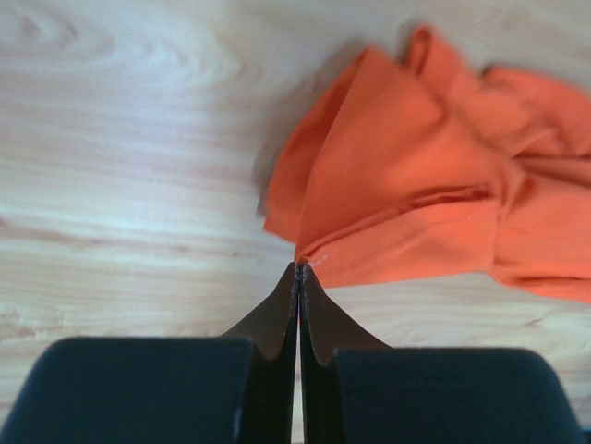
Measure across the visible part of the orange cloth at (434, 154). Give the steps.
Physical size: about 16.7 cm
Edge pixels: (427, 275), (441, 40)
Size in the image = sqrt((441 - 427)^2 + (275 - 40)^2) = 235 px
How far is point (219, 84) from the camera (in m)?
0.205
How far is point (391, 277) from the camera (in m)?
0.279
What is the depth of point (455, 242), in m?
0.273
